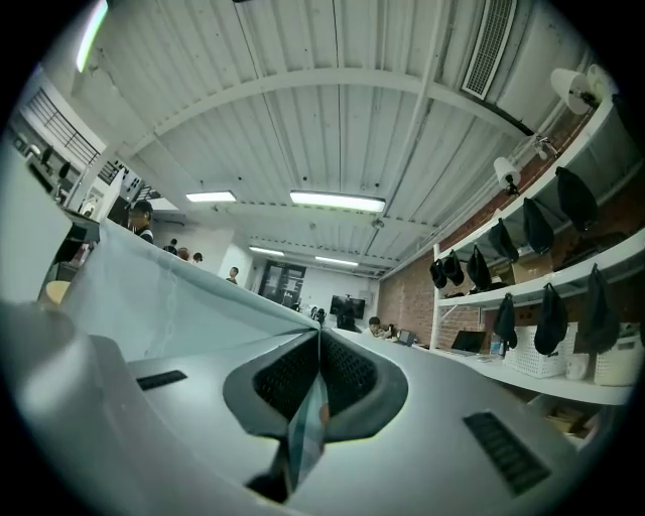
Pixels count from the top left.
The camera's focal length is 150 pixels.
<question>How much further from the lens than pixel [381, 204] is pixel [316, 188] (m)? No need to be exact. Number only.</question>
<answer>0.5</answer>
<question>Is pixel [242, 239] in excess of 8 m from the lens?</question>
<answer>No</answer>
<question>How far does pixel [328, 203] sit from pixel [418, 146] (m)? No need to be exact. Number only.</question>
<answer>1.2</answer>
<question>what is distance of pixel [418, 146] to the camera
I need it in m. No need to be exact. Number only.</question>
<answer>1.2</answer>
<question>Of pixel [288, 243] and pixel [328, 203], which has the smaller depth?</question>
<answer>pixel [328, 203]</answer>
